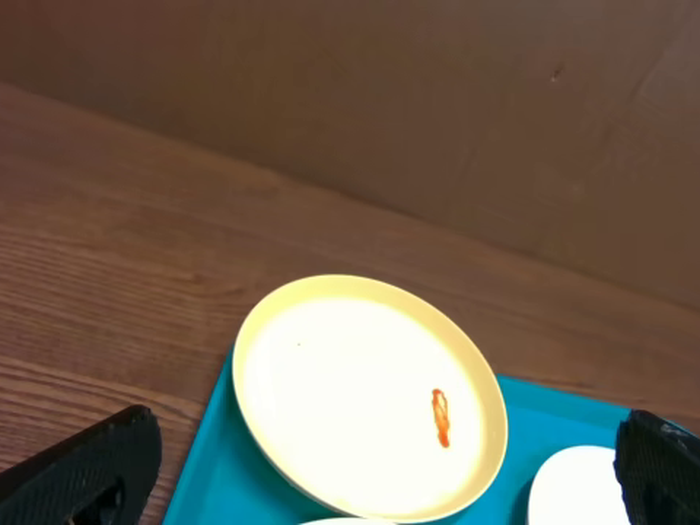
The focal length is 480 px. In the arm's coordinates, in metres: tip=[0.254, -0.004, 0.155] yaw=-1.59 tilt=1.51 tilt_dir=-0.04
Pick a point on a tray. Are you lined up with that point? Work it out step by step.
Tray: pixel (212, 460)
Going straight down, the gripper lands: below the picture
Gap right in the picture ≈ -0.038 m
Gap up in the picture ≈ 0.096 m
Picture right, in the arm's axes = (cos(yaw), sin(yaw)) = (cos(-1.59), sin(-1.59)) = (-0.019, -1.000)
Picture up, in the arm's axes = (-sin(yaw), cos(yaw)) = (1.000, -0.019)
Move = gap right × picture right + gap up × picture up = -0.038 × (-0.019, -1.000) + 0.096 × (1.000, -0.019) = (0.097, 0.036) m
Goal = tip + move = (0.254, -0.004) + (0.097, 0.036) = (0.351, 0.032) m
Length of the move = √(0.097² + 0.036²) = 0.103 m
Lined up (within 0.02 m)? 0.103 ≥ 0.02, so no
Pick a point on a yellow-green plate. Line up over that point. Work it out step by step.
Yellow-green plate: pixel (356, 387)
Going straight down, the gripper lands: below the picture
Gap right in the picture ≈ 0.035 m
Gap up in the picture ≈ 0.169 m
Picture right, in the arm's axes = (cos(yaw), sin(yaw)) = (cos(-1.59), sin(-1.59)) = (-0.019, -1.000)
Picture up, in the arm's axes = (-sin(yaw), cos(yaw)) = (1.000, -0.019)
Move = gap right × picture right + gap up × picture up = 0.035 × (-0.019, -1.000) + 0.169 × (1.000, -0.019) = (0.168, -0.038) m
Goal = tip + move = (0.254, -0.004) + (0.168, -0.038) = (0.422, -0.042) m
Length of the move = √(0.168² + (-0.038)²) = 0.172 m
Lined up already (within 0.02 m)? 0.172 ≥ 0.02, so no
